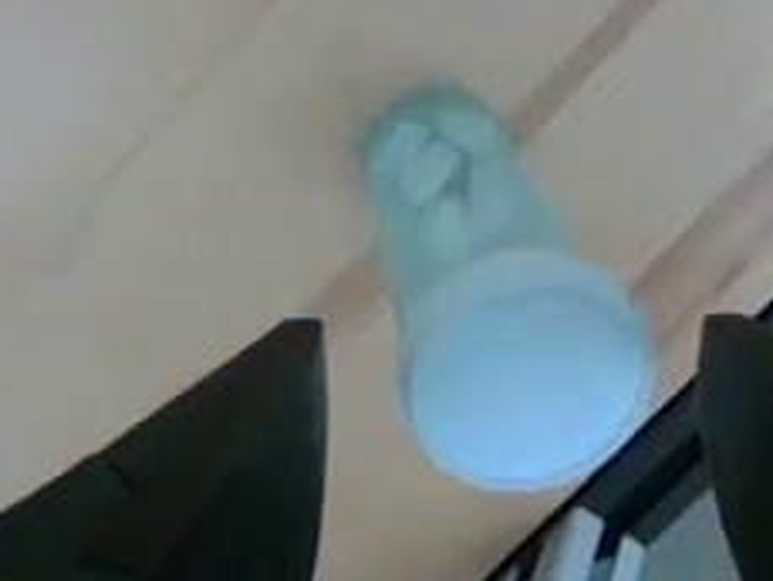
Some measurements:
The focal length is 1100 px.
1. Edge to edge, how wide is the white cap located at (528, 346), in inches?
1.1 in
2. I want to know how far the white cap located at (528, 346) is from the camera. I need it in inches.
4.8 in
